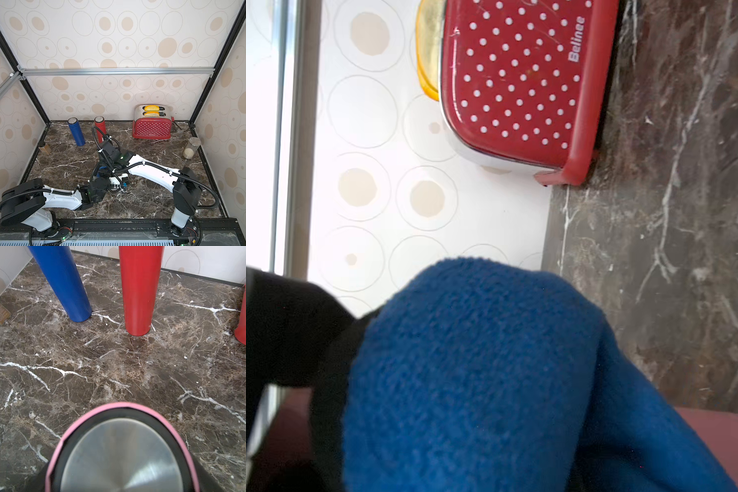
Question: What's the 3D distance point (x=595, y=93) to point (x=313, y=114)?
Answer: ~0.435 meters

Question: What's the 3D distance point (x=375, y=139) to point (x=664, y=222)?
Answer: ~0.477 meters

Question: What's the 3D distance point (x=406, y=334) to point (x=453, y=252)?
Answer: ~0.549 meters

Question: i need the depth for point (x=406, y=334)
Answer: ~0.062 meters

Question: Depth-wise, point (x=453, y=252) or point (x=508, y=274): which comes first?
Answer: point (x=508, y=274)

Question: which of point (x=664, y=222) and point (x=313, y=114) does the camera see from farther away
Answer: point (x=313, y=114)

